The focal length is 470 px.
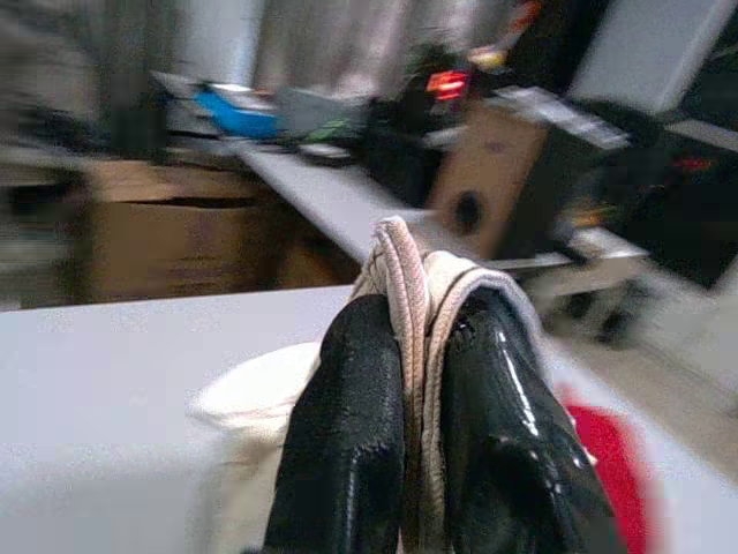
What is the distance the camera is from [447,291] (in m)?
0.077

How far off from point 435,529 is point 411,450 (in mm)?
11

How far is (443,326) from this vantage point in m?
0.072

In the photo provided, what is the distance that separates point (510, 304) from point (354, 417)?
0.038m

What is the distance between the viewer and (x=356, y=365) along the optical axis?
63mm

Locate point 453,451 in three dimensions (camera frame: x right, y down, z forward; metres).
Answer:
(0.011, 0.023, 0.062)

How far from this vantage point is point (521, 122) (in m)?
0.998

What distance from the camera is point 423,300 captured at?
0.074 m

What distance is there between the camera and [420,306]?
0.072 metres

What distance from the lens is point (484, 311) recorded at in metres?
0.075

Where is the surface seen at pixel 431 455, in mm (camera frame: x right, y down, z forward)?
(9, 25, 67)

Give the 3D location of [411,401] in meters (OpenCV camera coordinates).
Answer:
(0.006, 0.018, 0.068)

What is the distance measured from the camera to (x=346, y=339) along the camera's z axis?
0.222 ft

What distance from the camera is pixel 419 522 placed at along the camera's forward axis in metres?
0.067

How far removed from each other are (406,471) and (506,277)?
3.8 cm
